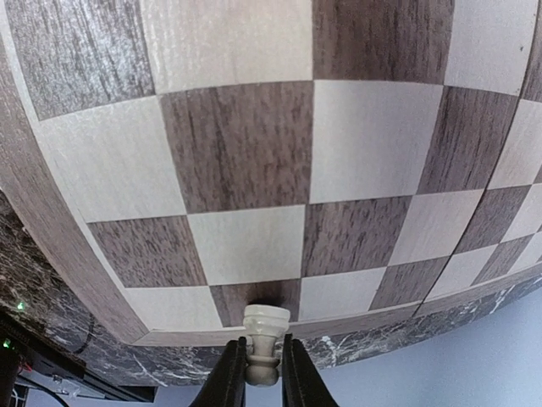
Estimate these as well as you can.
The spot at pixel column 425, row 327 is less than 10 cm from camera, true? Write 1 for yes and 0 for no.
0

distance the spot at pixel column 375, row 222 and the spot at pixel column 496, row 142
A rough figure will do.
approximately 4 cm

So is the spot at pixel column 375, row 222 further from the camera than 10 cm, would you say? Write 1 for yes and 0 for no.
0

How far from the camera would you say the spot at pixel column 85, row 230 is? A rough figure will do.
approximately 7 cm

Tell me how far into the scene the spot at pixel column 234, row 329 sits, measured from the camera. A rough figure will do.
approximately 11 cm

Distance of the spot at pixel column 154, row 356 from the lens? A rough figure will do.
approximately 19 cm

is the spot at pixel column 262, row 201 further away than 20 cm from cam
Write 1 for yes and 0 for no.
0

